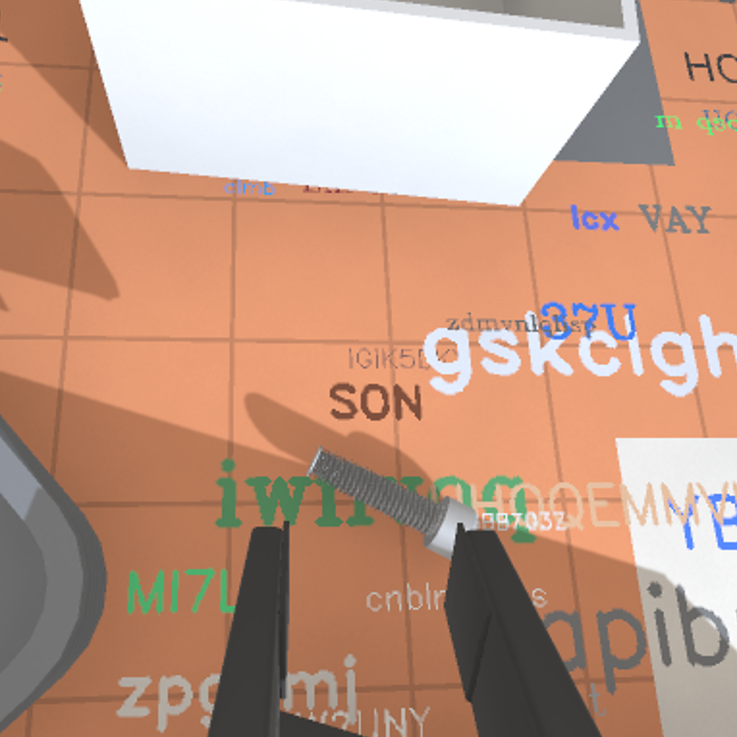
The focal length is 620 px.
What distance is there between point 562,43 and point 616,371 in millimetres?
80

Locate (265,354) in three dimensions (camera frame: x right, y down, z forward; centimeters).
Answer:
(-2.6, -0.3, 15.1)

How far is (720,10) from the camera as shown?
21.6 cm

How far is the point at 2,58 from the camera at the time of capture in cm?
16.3

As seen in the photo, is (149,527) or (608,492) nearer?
(149,527)

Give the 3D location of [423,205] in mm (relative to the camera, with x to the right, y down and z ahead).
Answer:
(14, -44, 173)

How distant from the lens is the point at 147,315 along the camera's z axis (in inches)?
5.83

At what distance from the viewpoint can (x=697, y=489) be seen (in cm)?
16.1

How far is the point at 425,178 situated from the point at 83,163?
0.089 m

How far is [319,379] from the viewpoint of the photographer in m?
0.151

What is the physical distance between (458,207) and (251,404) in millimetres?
79

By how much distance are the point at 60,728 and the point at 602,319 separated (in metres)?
0.160

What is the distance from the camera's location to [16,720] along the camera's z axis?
116mm

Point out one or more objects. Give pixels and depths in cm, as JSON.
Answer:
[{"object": "bin", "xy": [355, 56], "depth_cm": 12.8}, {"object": "bolt", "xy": [396, 500], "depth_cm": 13.6}]

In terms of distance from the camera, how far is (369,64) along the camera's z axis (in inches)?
5.11

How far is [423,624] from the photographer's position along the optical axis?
13.8 cm
